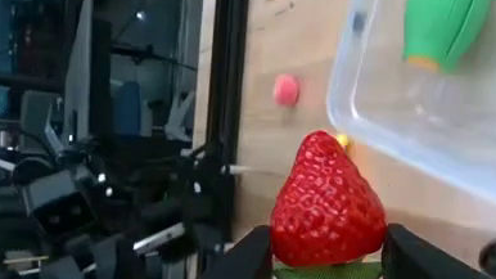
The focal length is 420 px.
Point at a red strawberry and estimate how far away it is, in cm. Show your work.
Location: (329, 214)
Edges: (276, 201), (375, 195)
Size in pixels = √((375 - 276)² + (201 - 195)²) = 99 px
True size ≈ 2.6 cm
Distance from the camera = focal length · true size / size in pixels = 420 · 2.6 / 99 = 11.0 cm
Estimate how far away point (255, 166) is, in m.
0.53
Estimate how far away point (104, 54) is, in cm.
98.3
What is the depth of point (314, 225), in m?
0.10
